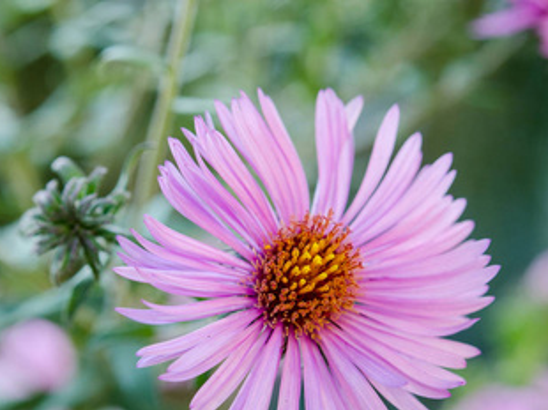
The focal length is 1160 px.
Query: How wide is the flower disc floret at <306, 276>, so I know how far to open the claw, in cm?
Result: 1.2
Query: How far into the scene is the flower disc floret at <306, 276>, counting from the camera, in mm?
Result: 124
